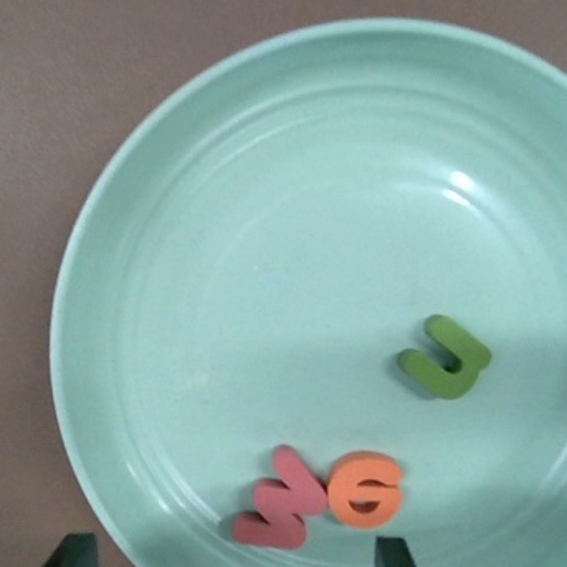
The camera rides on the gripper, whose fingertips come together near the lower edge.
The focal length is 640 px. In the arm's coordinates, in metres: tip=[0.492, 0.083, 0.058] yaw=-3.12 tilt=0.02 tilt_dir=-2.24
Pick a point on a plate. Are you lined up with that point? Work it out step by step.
Plate: pixel (356, 181)
Spot straight below the gripper: (246, 492)
Offset right in the image ~ 0.037 m
Offset up in the image ~ 0.103 m
Image right, in the arm's axes = (cos(yaw), sin(yaw)) = (cos(-3.12), sin(-3.12)) = (-1.000, -0.022)
Image up, in the arm's axes = (-sin(yaw), cos(yaw)) = (0.022, -1.000)
Move = offset right * image right + offset up * image up = 0.037 * (-1.000, -0.022) + 0.103 * (0.022, -1.000) = (-0.035, -0.104) m
Goal = tip + move = (0.492, 0.083) + (-0.035, -0.104) = (0.457, -0.021) m
Distance to move = sqrt((-0.035)**2 + (-0.104)**2) = 0.110 m
Lined up (within 0.02 m)? 0.110 >= 0.02, so no
